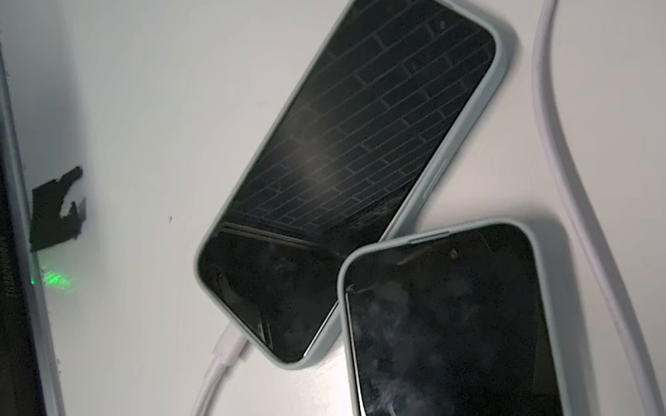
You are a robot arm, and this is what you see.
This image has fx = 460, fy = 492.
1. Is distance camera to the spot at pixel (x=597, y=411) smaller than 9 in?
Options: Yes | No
Yes
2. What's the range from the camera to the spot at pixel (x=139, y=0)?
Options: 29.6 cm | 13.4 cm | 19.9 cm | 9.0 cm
29.6 cm
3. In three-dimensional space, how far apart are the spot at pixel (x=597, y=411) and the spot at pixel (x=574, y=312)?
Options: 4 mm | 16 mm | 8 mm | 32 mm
32 mm
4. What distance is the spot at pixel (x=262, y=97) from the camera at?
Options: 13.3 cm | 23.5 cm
23.5 cm
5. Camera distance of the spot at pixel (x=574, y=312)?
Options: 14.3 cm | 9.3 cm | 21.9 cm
14.3 cm
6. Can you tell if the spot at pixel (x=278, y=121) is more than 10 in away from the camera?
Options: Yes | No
No
